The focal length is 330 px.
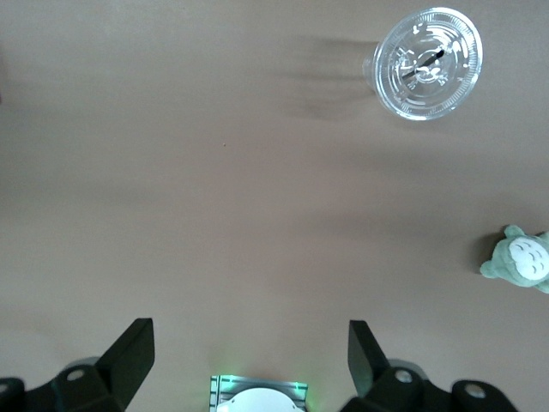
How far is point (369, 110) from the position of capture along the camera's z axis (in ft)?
1.514

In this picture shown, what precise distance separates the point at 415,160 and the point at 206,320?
45.0cm

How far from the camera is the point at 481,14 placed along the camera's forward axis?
0.415m

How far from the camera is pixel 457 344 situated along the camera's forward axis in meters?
0.621

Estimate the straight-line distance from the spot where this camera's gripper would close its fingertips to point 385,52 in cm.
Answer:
27.2

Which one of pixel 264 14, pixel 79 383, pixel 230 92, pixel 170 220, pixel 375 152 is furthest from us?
pixel 170 220

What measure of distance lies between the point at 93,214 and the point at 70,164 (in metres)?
0.084

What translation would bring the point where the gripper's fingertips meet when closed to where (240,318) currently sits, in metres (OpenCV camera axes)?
(-0.055, 0.144, 0.442)

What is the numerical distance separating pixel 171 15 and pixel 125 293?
45.4cm

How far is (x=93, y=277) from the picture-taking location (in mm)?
576

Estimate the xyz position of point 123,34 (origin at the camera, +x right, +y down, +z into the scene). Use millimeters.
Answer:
(-201, -225, 429)

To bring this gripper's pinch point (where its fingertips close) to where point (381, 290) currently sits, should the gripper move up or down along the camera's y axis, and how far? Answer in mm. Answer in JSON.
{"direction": "down", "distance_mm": 85}

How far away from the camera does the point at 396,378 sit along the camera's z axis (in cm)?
10.3

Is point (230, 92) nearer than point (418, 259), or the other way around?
point (230, 92)

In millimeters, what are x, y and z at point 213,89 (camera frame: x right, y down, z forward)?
(-87, -161, 454)

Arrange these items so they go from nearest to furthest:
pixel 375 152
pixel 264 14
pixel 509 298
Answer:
pixel 264 14 → pixel 375 152 → pixel 509 298

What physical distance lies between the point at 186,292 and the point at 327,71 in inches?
16.75

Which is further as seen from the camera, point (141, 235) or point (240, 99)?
point (141, 235)

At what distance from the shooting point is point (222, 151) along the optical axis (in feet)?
1.597

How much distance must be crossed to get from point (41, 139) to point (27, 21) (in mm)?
154

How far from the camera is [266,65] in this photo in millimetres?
441

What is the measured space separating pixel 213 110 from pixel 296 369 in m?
0.509

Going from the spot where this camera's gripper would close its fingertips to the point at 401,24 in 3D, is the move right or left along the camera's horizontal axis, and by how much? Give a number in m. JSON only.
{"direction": "right", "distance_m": 0.123}

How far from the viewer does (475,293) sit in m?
0.575

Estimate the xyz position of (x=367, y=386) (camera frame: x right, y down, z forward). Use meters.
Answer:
(0.032, 0.064, 0.117)

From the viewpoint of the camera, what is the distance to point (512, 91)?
17.65 inches

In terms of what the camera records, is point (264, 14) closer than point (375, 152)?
Yes
